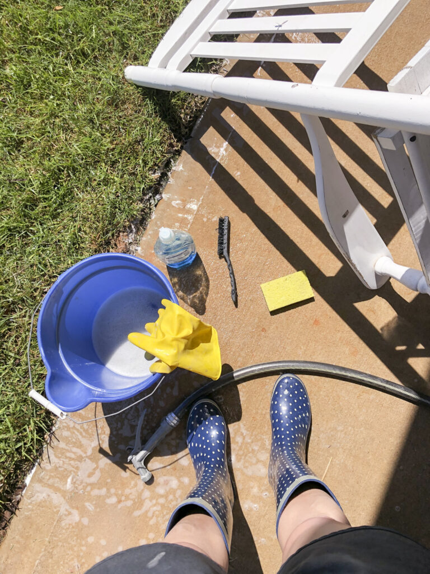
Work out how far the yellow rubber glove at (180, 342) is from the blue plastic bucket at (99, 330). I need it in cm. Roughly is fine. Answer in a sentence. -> As the crow flies, the yellow rubber glove at (180, 342) to the blue plastic bucket at (99, 330) is 27 cm.
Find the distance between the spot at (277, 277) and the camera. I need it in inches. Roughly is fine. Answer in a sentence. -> Measured from the camera, the spot at (277, 277) is 45 in away.
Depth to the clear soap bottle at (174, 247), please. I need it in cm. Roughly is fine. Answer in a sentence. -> Measured from the camera, the clear soap bottle at (174, 247) is 114 cm away.
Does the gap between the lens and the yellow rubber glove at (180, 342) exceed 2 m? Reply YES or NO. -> NO
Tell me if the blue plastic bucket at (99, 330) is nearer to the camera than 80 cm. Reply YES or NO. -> NO
